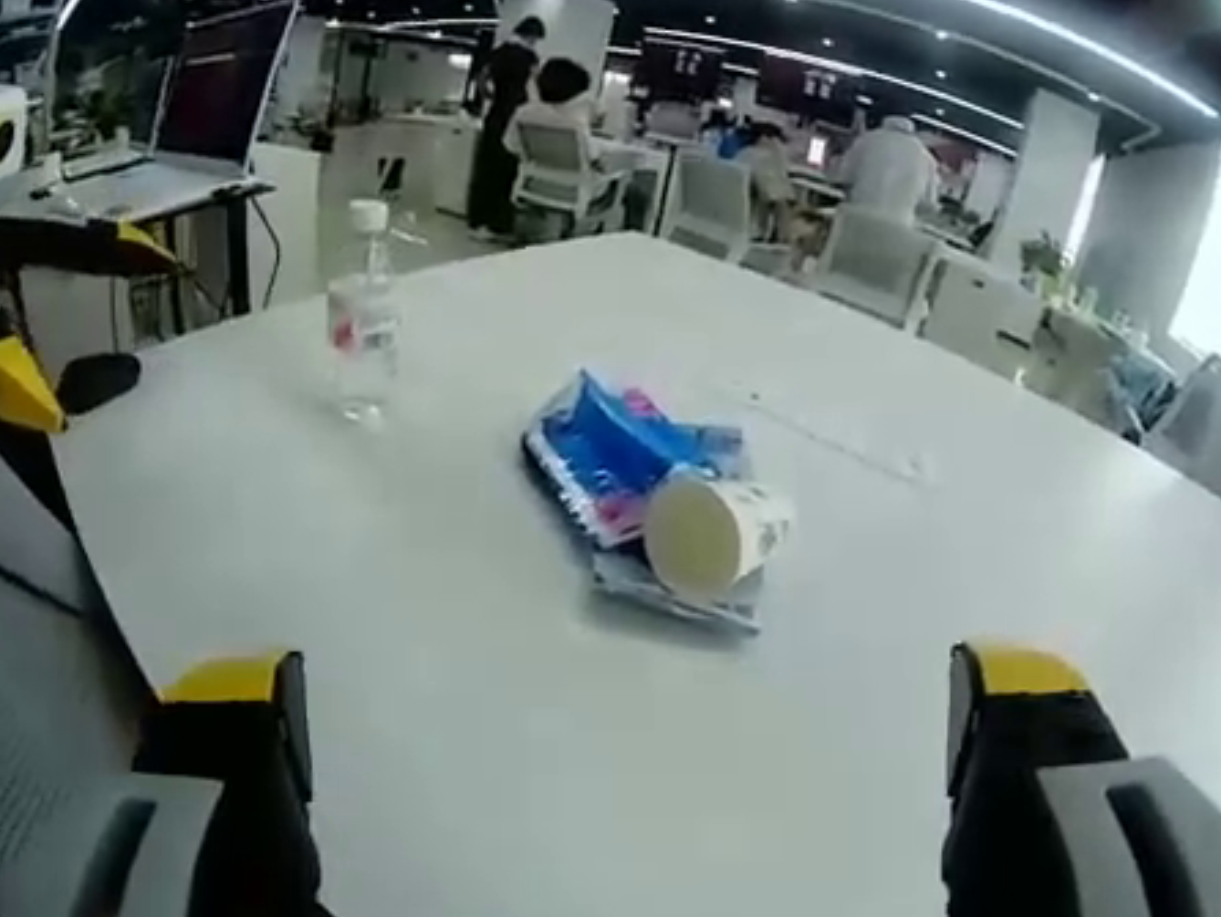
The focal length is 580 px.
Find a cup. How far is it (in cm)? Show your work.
Location: (713, 529)
Opposite edges: (666, 483), (753, 570)
Size in pixels = sqrt((753 - 666)^2 + (570 - 483)^2) = 123 px
True size: about 7.2 cm
Distance from the camera = focal length * true size / size in pixels = 580 * 7.2 / 123 = 34.0 cm
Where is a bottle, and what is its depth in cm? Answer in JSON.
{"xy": [360, 299], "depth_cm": 39.6}
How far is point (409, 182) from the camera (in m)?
4.642
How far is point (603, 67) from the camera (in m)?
5.021
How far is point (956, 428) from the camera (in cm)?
68.9
